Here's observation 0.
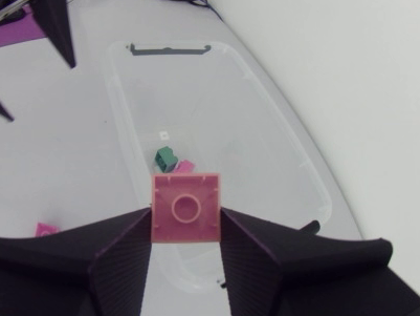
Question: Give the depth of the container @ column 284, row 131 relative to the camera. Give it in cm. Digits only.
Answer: 27.8

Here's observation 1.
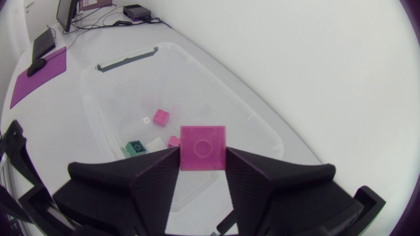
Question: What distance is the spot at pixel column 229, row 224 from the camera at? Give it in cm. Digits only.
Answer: 10.4

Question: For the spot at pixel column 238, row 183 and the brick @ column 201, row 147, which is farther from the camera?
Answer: brick @ column 201, row 147

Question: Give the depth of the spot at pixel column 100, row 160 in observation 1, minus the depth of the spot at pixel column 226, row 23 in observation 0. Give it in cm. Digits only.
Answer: -51.3

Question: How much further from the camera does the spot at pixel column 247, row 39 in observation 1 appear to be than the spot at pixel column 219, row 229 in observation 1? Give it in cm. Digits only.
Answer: 36.4

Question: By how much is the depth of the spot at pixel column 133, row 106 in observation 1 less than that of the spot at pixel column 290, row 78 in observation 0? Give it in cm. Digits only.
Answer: 29.2

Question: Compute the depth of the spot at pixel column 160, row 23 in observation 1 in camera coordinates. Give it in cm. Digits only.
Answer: 73.7

